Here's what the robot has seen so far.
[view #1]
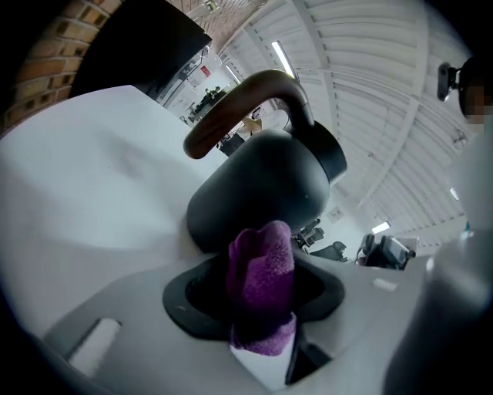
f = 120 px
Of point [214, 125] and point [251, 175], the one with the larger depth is point [251, 175].
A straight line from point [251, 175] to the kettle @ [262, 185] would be 1.4 cm long.
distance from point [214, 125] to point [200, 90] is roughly 594.6 cm
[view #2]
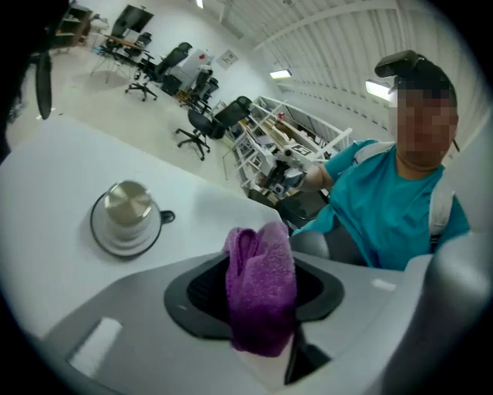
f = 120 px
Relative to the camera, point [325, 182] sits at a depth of 48.3 cm.
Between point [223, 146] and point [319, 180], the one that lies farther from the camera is point [223, 146].
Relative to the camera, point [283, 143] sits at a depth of 181.9 cm.
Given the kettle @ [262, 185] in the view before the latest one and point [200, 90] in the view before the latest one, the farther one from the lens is point [200, 90] in the view before the latest one.
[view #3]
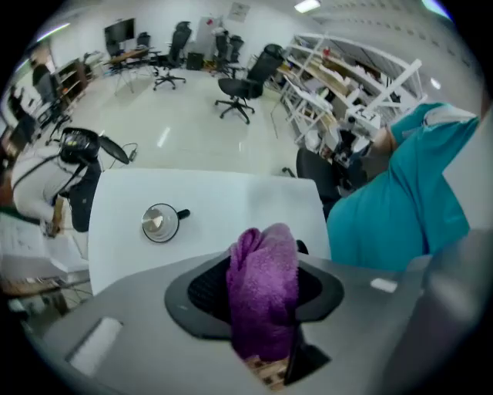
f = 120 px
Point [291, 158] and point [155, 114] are 201.3 cm apart.
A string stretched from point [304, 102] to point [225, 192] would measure 152.3 cm.
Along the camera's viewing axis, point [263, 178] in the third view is 38.4 cm out.
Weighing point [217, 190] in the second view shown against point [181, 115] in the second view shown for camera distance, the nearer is point [217, 190] in the second view shown.
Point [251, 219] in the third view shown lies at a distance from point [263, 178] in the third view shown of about 14.5 cm.
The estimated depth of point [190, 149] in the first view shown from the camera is 8.9 cm.
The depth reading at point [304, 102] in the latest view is 110.3 cm.
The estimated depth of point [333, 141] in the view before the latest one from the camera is 136.7 cm.
